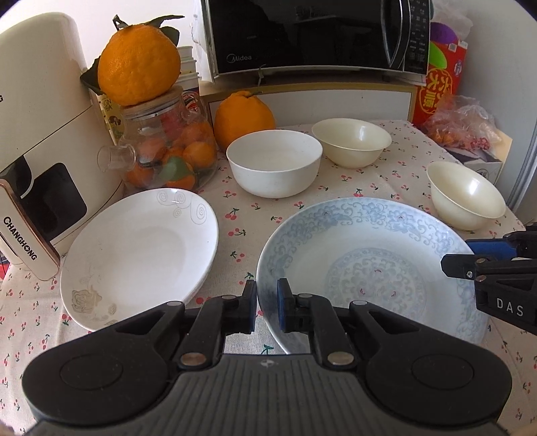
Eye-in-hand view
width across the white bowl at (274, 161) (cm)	9.4
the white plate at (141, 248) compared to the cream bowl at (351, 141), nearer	white plate
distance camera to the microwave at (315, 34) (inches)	12.5
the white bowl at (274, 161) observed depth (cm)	31.2
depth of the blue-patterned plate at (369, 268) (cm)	19.0
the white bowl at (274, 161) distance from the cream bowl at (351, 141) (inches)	5.3
